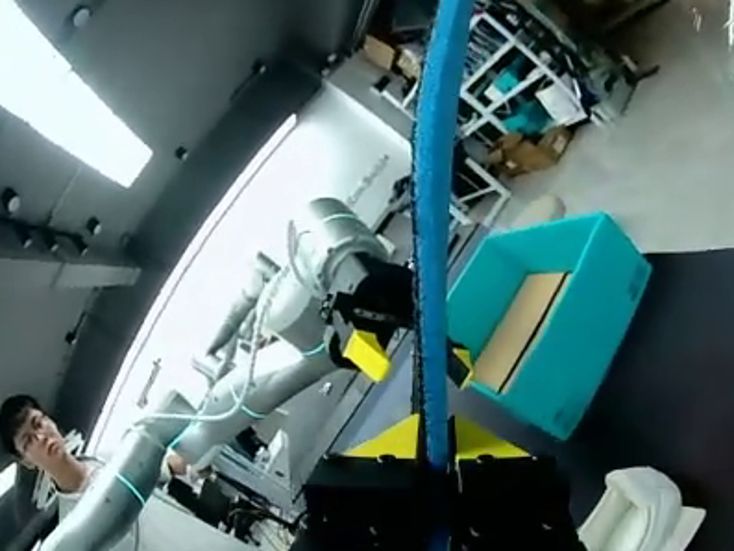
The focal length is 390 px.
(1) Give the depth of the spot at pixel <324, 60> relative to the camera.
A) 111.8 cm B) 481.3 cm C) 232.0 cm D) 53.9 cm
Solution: B
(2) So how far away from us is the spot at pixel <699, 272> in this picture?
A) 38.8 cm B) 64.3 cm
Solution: A
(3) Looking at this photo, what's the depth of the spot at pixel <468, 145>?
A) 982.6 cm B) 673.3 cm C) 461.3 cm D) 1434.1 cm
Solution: C
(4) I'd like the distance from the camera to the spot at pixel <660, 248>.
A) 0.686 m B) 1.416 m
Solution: B
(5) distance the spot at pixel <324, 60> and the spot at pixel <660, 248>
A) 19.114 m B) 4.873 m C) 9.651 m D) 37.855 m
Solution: B
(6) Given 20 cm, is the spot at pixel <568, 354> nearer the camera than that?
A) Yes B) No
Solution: B
